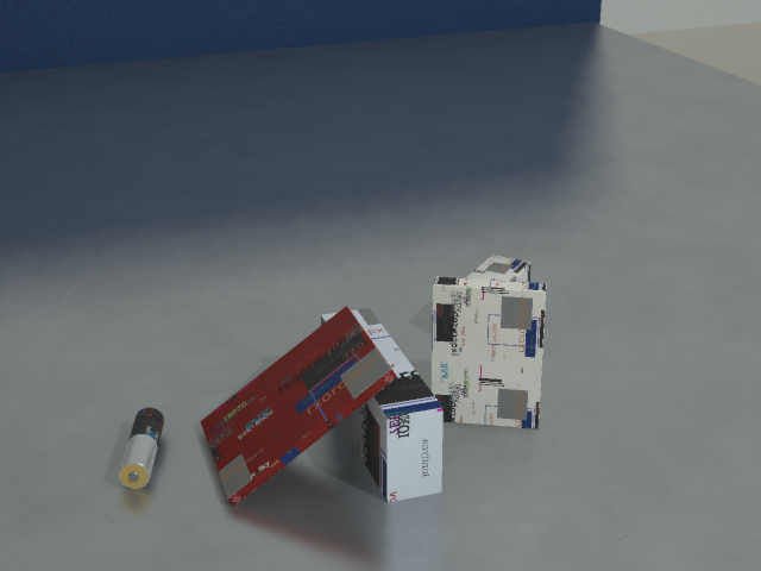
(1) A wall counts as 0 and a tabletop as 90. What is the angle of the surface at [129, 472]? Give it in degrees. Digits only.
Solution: 7
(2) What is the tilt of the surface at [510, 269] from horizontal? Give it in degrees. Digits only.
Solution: 1
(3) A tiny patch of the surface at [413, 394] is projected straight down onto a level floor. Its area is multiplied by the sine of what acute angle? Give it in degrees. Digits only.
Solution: 90
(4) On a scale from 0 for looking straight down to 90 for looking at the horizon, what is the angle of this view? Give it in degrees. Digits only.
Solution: 66
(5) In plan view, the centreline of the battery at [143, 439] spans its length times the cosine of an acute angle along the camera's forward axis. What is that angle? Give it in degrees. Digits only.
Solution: 2
